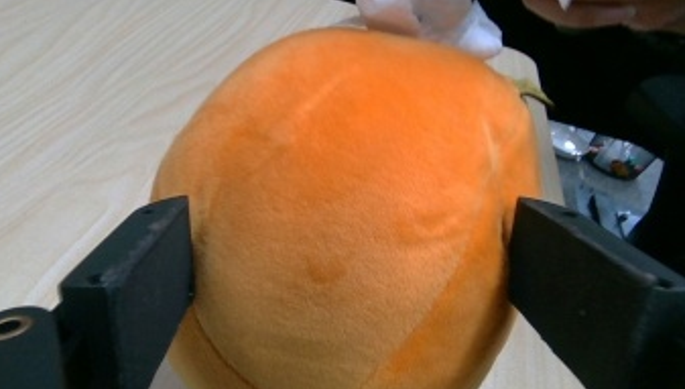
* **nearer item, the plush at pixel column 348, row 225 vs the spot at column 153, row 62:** The plush at pixel column 348, row 225.
